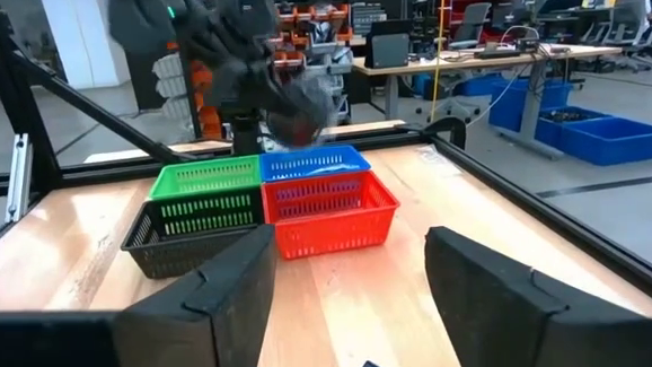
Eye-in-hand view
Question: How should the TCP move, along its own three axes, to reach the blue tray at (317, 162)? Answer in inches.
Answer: left: 0.2 inches; down: 4.7 inches; forward: 17.1 inches

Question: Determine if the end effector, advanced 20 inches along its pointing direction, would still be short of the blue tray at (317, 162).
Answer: no

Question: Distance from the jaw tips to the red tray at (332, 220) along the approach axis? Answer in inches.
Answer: 10.2 inches

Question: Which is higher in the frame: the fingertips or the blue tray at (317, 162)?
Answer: the blue tray at (317, 162)

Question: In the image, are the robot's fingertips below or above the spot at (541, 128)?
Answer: below

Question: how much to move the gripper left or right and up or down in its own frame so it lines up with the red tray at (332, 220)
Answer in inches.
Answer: right: 0.3 inches; down: 5.1 inches

